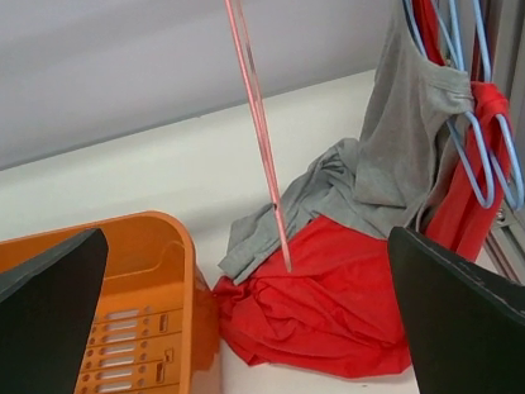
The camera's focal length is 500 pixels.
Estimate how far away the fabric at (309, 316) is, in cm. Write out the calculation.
Actual span ≈ 16.2 cm
Edge pixels: (294, 237), (320, 369)
Span in pixels = √((320 - 294)² + (369 - 237)²) = 135 px
Depth = focal length × actual span / span in pixels = 500 × 16.2 / 135 = 60.0 cm
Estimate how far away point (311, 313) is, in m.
0.57
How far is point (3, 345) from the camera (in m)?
0.09
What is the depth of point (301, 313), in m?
0.57
